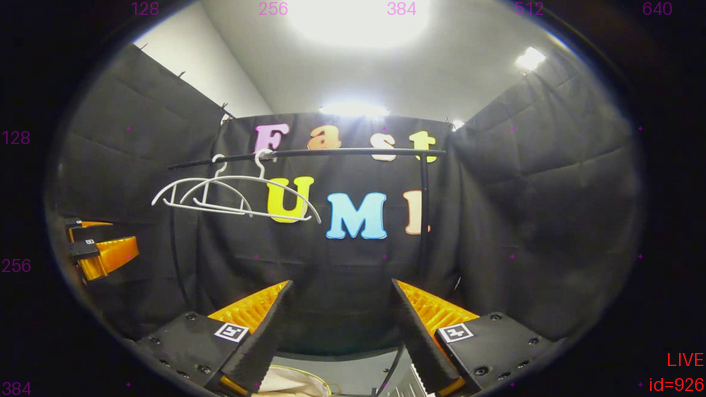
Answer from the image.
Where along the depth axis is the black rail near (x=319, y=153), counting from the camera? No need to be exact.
0.46 m
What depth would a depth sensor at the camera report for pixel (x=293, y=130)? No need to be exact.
1.24 m
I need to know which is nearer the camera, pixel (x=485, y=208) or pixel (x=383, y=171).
Pixel (x=485, y=208)
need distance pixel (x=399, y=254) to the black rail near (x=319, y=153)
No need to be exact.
0.83 m
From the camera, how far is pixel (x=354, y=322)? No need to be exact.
0.90 m
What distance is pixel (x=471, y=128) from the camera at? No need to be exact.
0.98 m
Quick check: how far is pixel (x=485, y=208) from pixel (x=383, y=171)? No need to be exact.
0.65 m
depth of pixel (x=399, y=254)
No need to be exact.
1.04 m
